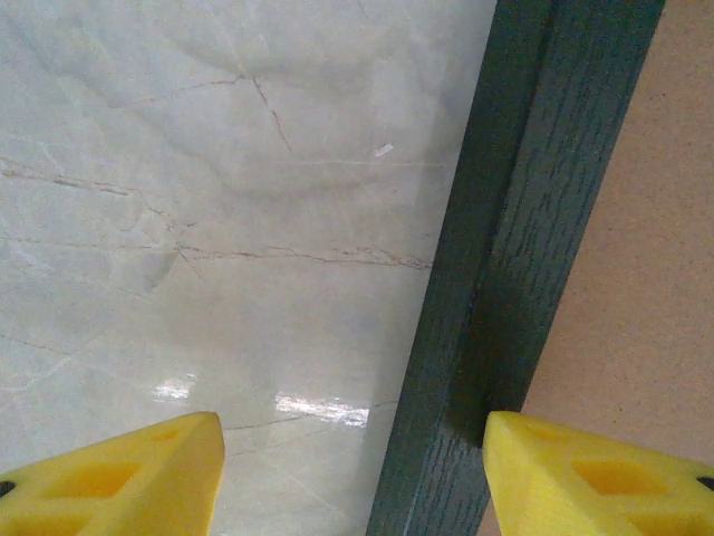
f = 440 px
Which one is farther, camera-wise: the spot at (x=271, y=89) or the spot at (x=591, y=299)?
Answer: The spot at (x=591, y=299)
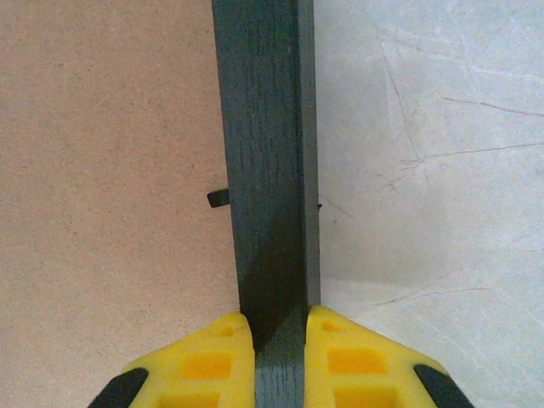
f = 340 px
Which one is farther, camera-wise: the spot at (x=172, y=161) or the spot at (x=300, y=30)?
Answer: The spot at (x=172, y=161)
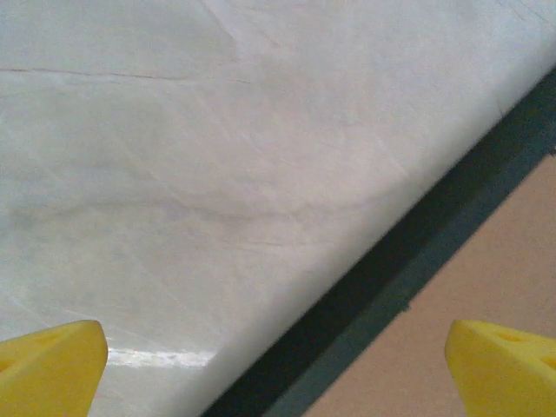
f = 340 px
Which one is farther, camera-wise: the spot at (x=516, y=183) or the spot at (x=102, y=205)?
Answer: The spot at (x=516, y=183)
